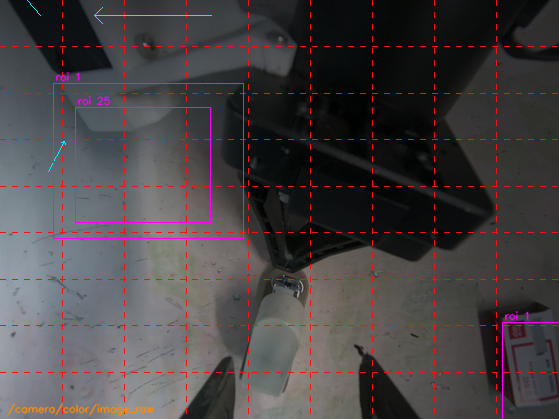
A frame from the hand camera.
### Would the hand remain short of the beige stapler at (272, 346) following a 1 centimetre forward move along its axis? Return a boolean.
true

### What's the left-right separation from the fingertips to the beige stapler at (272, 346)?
1.0 centimetres left

